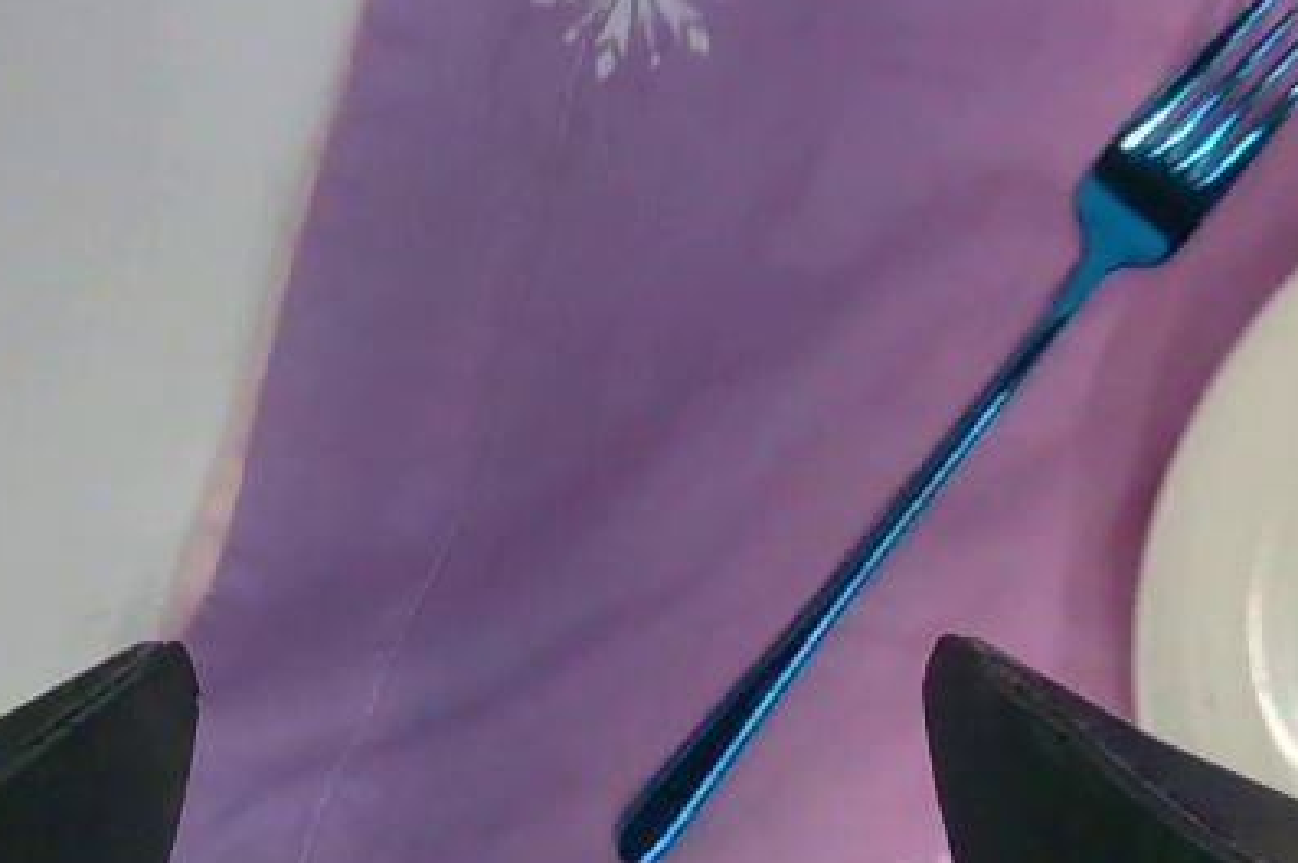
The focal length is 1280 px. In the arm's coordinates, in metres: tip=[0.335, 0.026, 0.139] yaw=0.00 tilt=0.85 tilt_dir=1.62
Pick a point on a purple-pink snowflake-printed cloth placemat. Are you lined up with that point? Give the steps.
Purple-pink snowflake-printed cloth placemat: at (760, 27)
Where the gripper would land if lowered straight down: (597, 589)
Gap right in the image ≈ 0.033 m
Gap up in the image ≈ 0.112 m
Image right, in the arm's axes = (cos(yaw), sin(yaw)) = (cos(0.00), sin(0.00)) = (1.000, 0.000)
Image up, in the arm's axes = (-sin(yaw), cos(yaw)) = (0.000, 1.000)
Move = gap right × image right + gap up × image up = 0.033 × (1.000, 0.000) + 0.112 × (0.000, 1.000) = (0.033, 0.112) m
Target = tip + move = (0.335, 0.026) + (0.033, 0.112) = (0.368, 0.138) m
Length of the move = √(0.033² + 0.112²) = 0.117 m
Lined up (within 0.02 m)? 0.117 ≥ 0.02, so no
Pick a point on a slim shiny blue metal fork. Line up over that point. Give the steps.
Slim shiny blue metal fork: at (1178, 152)
Where the gripper would land if lowered straight down: (597, 589)
Gap right in the image ≈ 0.114 m
Gap up in the image ≈ 0.085 m
Image right, in the arm's axes = (cos(yaw), sin(yaw)) = (cos(0.00), sin(0.00)) = (1.000, 0.000)
Image up, in the arm's axes = (-sin(yaw), cos(yaw)) = (0.000, 1.000)
Move = gap right × image right + gap up × image up = 0.114 × (1.000, 0.000) + 0.085 × (0.000, 1.000) = (0.114, 0.085) m
Target = tip + move = (0.335, 0.026) + (0.114, 0.085) = (0.449, 0.111) m
Length of the move = √(0.114² + 0.085²) = 0.142 m
Lined up before moving (within 0.02 m)? 0.142 ≥ 0.02, so no
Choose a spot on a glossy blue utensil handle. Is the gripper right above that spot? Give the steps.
Glossy blue utensil handle: at (678, 789)
Where the gripper would land if lowered straight down: (597, 589)
Gap right in the image ≈ 0.016 m
Gap up in the image ≈ -0.043 m
Image right, in the arm's axes = (cos(yaw), sin(yaw)) = (cos(0.00), sin(0.00)) = (1.000, 0.000)
Image up, in the arm's axes = (-sin(yaw), cos(yaw)) = (0.000, 1.000)
Move = gap right × image right + gap up × image up = 0.016 × (1.000, 0.000) + (-0.043) × (0.000, 1.000) = (0.016, -0.043) m
Target = tip + move = (0.335, 0.026) + (0.016, -0.043) = (0.351, -0.017) m
Length of the move = √(0.016² + (-0.043)²) = 0.046 m
Lined up (within 0.02 m)? 0.046 ≥ 0.02, so no
